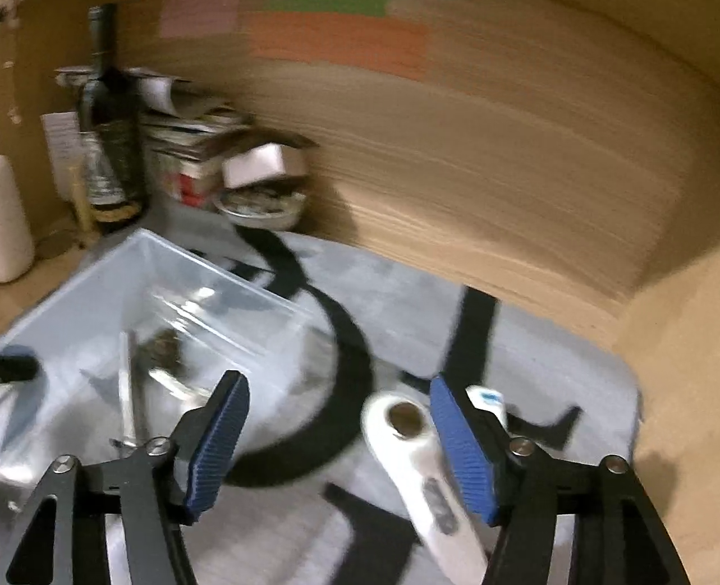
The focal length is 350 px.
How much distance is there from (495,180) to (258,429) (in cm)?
32.8

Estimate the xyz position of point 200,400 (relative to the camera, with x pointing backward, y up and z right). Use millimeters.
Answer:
(-225, -79, -116)

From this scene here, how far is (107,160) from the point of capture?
0.865 feet

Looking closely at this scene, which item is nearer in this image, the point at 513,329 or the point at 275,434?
the point at 275,434

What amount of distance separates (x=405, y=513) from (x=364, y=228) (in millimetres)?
327

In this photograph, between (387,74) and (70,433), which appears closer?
(70,433)

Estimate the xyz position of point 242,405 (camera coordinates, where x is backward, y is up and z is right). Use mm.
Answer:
(-101, -36, -37)

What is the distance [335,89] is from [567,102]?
0.250 meters

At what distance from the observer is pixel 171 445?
2.74 inches

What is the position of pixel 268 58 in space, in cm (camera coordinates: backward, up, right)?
(-33.6, 28.2, -10.5)

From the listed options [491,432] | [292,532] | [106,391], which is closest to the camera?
[491,432]

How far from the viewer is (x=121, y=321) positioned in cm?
24.5

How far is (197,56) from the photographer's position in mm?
353

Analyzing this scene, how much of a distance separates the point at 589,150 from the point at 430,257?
231 millimetres

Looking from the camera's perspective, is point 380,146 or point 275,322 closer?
point 275,322

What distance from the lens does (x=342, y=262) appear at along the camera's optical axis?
36.9 centimetres

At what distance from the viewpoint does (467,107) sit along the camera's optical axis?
306 mm

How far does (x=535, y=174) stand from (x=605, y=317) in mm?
207

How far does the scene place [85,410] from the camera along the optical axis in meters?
0.190

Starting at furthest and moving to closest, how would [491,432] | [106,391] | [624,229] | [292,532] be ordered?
[624,229], [106,391], [292,532], [491,432]

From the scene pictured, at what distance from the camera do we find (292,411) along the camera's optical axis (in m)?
0.235

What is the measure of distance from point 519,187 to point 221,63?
1.301 feet

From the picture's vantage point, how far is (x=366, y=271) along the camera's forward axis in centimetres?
36.5
